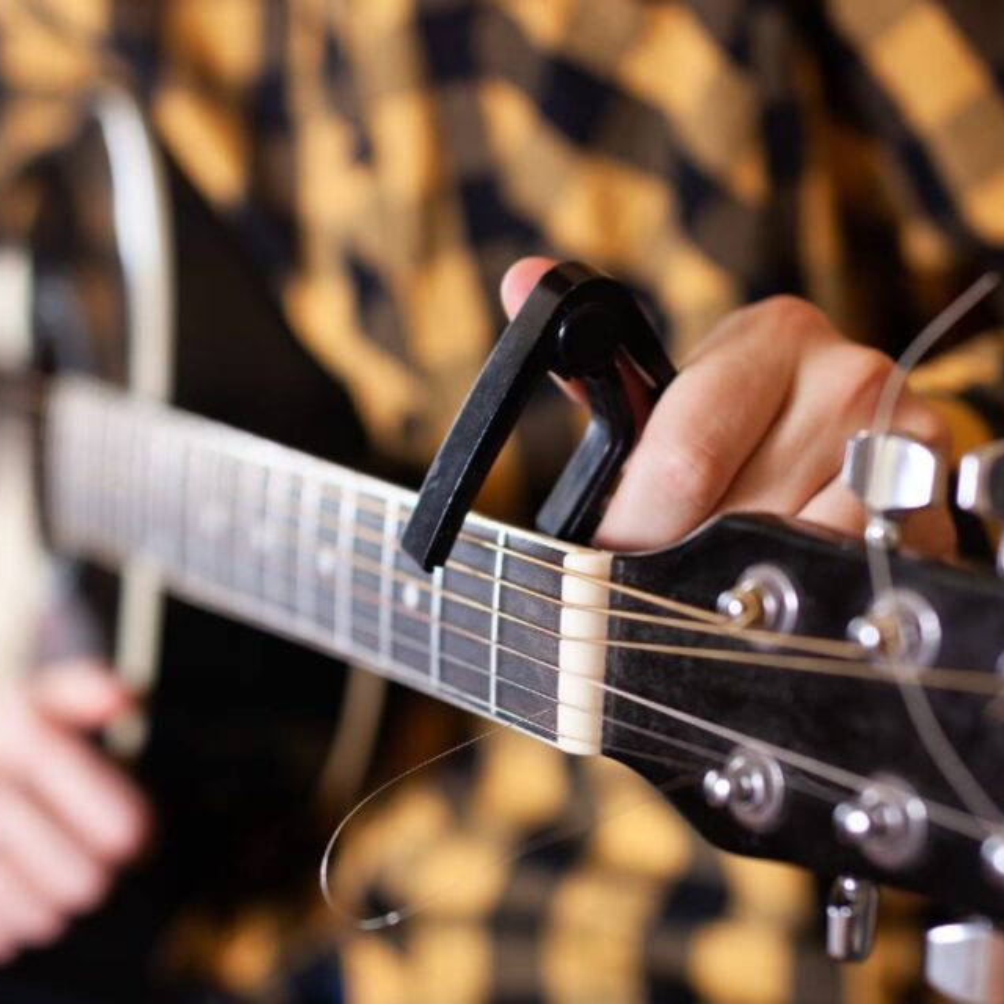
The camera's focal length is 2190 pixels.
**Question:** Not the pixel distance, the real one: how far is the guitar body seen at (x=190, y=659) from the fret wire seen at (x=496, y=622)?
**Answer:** The Euclidean distance from the guitar body seen at (x=190, y=659) to the fret wire seen at (x=496, y=622) measures 11.6in.

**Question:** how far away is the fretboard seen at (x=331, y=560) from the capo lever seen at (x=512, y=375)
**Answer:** The actual distance between the capo lever seen at (x=512, y=375) and the fretboard seen at (x=331, y=560) is close to 5.1in.

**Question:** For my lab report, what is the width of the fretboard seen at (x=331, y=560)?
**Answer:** A gripper closing on the fretboard seen at (x=331, y=560) needs an opening of about 1.9in.

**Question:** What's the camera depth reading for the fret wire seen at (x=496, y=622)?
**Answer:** As far as I can tell, the fret wire seen at (x=496, y=622) is 19.8in from the camera.

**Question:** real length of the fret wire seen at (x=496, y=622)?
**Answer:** The physical length of the fret wire seen at (x=496, y=622) comes to roughly 1.6in.

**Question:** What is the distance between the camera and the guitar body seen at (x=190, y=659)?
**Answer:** Relative to the camera, the guitar body seen at (x=190, y=659) sits at a depth of 30.6in.

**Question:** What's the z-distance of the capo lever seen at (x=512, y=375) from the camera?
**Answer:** The image puts the capo lever seen at (x=512, y=375) at a depth of 18.8in.

